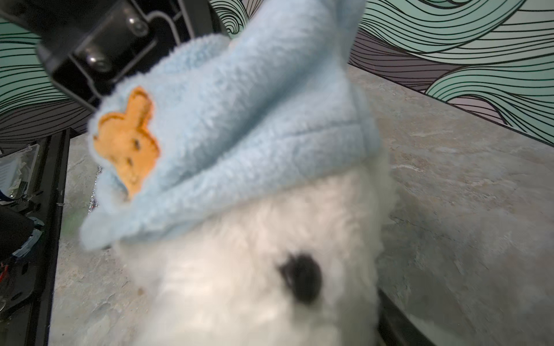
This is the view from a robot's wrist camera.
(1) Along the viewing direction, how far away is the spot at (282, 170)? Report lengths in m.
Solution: ~0.051 m
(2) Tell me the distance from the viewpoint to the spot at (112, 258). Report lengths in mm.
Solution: ~266 mm
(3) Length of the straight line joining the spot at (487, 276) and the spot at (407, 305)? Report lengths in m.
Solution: ~0.098 m
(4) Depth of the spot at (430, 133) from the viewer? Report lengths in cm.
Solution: ~36.4 cm
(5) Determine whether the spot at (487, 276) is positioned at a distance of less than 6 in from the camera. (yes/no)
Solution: no
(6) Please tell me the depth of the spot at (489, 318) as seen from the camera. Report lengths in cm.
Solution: ~19.3 cm
